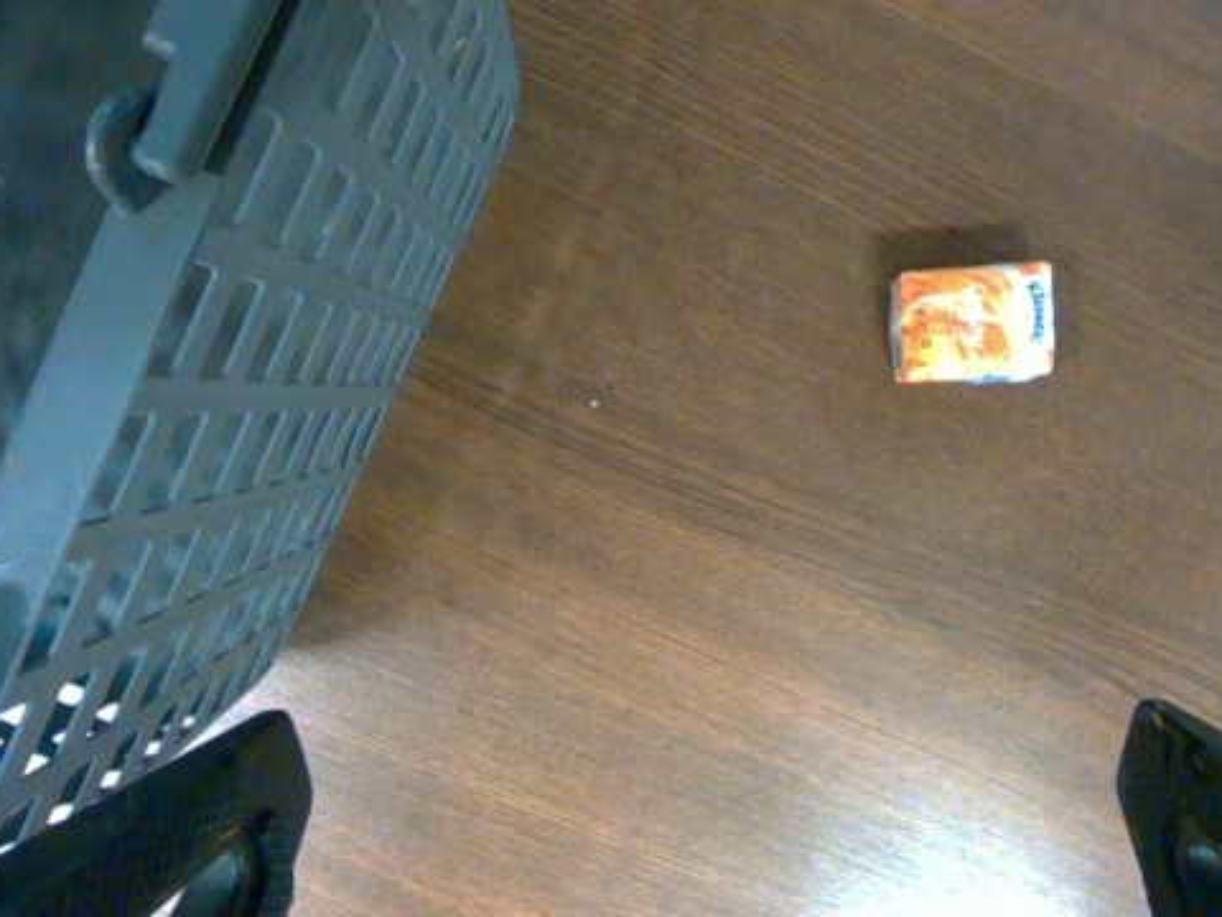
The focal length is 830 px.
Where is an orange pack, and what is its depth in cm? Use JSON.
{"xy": [973, 324], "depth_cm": 39.5}
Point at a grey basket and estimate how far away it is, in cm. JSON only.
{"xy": [207, 383], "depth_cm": 20.9}
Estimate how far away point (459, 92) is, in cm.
30.1
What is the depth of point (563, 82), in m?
0.413
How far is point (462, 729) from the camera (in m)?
0.422
